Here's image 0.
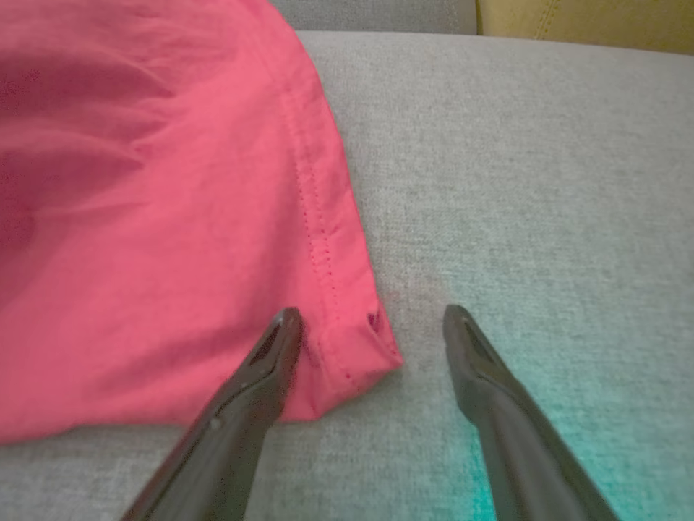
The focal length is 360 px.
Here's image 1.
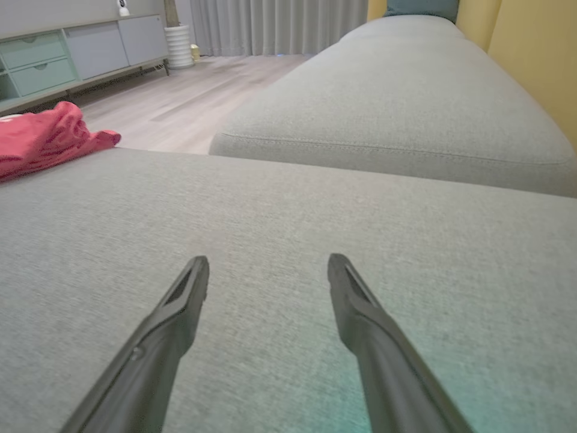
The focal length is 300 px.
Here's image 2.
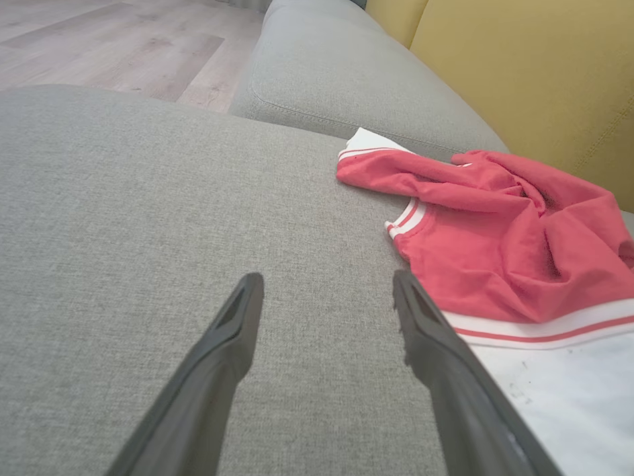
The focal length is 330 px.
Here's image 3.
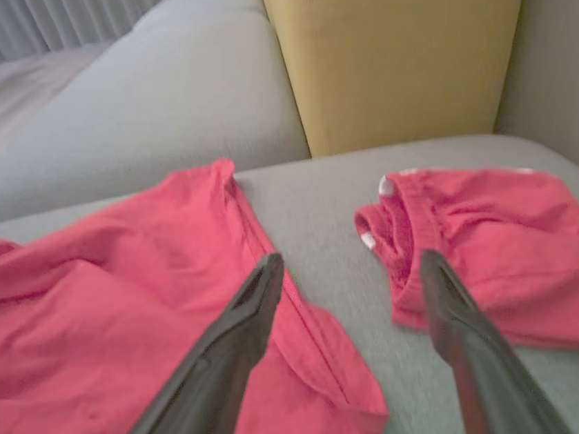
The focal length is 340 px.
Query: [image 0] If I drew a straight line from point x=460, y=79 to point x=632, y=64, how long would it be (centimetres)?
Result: roughly 9.4 cm
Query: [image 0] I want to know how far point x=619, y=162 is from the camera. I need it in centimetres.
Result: Approximately 13.6 cm.
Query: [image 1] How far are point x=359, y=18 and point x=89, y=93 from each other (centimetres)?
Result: roughly 265.8 cm
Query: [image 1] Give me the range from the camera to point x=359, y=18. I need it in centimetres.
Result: Estimated at 313.5 cm.
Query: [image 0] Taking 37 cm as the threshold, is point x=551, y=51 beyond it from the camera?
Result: No.
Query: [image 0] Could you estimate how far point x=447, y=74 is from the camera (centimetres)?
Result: The depth is 17.0 cm.
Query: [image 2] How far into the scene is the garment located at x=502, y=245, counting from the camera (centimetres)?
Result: Estimated at 24.7 cm.
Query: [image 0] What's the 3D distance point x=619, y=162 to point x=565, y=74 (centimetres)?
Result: Estimated: 6.1 cm.
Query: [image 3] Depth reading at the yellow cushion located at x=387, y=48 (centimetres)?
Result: The depth is 43.1 cm.
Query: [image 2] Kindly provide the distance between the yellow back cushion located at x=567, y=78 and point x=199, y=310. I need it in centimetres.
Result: 78.0 cm or so.
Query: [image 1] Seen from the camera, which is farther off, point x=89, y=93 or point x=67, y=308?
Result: Point x=89, y=93, by depth.
